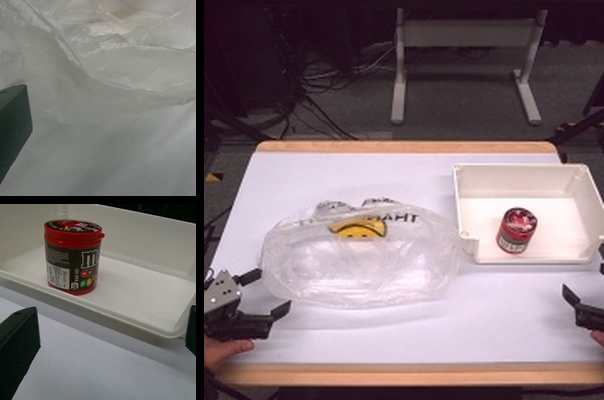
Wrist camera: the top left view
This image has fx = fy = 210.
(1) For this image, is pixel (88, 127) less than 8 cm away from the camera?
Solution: nope
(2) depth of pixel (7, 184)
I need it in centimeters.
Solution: 12.3 cm
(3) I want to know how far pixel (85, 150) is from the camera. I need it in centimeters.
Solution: 13.7 cm
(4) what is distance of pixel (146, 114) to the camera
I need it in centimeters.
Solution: 15.4 cm
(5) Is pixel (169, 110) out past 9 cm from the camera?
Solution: yep
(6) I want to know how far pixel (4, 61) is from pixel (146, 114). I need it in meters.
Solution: 0.101 m
